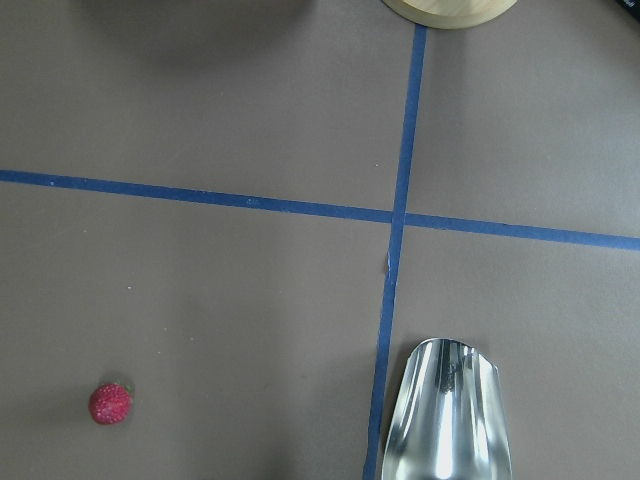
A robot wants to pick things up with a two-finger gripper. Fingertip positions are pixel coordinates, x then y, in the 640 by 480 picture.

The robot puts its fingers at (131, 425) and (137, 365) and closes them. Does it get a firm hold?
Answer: No

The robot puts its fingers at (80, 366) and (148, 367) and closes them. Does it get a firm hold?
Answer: No

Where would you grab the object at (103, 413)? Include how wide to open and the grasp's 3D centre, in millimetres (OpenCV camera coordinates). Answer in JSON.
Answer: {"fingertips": [[95, 374], [135, 425]], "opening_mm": 53, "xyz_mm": [-168, 132, 377]}

